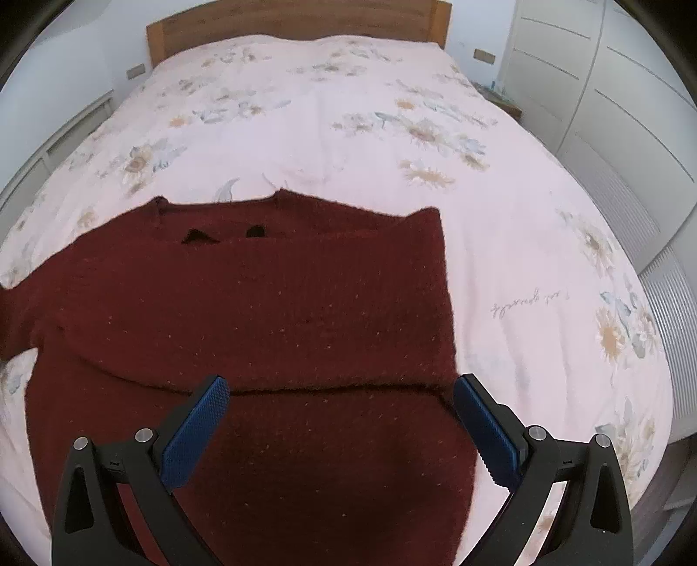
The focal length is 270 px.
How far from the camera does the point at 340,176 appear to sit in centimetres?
32.8

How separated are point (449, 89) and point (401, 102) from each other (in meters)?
0.394

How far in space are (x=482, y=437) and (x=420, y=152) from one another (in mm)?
422

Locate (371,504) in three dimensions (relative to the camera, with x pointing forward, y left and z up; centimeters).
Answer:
(14.7, -1.9, -14.7)

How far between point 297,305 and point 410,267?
0.355ft

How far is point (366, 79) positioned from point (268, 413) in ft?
2.990

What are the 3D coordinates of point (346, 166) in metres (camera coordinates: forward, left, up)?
(0.341, -0.003, 0.179)

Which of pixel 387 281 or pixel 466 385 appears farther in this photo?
pixel 387 281

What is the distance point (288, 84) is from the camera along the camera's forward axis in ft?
1.957

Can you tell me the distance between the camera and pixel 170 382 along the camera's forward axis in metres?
0.181

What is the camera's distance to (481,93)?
3.715ft

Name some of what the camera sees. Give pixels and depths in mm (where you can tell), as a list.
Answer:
- dark red knitted sweater (261,304): 223 mm
- wooden headboard (296,21)
- pale pink floral cover (348,130): 408 mm

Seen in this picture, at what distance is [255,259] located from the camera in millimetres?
245

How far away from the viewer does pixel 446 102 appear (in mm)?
584

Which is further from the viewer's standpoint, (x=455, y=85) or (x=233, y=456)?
(x=455, y=85)

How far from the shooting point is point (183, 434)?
6.8cm

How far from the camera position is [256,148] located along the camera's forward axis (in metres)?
0.366
